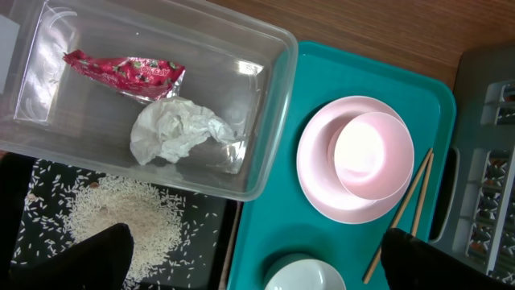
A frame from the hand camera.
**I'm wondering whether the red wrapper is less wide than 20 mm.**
no

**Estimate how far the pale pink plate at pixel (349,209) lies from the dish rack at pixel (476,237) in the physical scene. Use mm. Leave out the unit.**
168

